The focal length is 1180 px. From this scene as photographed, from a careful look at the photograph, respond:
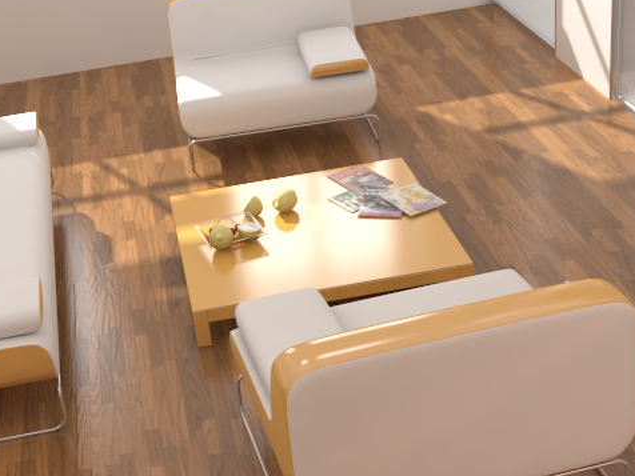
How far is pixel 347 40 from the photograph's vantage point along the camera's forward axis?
5.69m

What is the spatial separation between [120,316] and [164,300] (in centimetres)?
18

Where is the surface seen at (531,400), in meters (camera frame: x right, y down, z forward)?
(0.53, 0.41, 2.98)

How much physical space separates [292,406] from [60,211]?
2789 mm

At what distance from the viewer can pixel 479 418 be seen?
9.71 feet

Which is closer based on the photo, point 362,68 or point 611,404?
point 611,404

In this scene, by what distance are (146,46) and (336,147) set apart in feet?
6.53

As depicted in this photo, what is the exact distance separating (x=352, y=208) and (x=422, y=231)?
13.6 inches

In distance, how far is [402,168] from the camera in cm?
498

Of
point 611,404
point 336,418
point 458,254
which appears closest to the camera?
point 336,418

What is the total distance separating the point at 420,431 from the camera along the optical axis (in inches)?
115

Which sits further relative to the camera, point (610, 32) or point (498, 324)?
point (610, 32)

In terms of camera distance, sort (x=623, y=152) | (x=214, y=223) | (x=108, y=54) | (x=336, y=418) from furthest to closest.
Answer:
1. (x=108, y=54)
2. (x=623, y=152)
3. (x=214, y=223)
4. (x=336, y=418)

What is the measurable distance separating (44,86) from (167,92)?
85 centimetres

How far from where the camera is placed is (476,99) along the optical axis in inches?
237

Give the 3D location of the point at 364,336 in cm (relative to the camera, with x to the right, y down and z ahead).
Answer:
(11, 24, 286)

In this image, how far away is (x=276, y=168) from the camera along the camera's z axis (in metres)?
5.50

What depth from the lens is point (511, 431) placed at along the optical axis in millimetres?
3008

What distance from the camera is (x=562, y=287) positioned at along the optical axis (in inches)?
118

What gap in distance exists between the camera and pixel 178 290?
4542mm

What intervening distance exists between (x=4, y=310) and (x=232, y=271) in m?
0.95

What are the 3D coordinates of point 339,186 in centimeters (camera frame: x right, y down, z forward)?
(9, -21, 489)
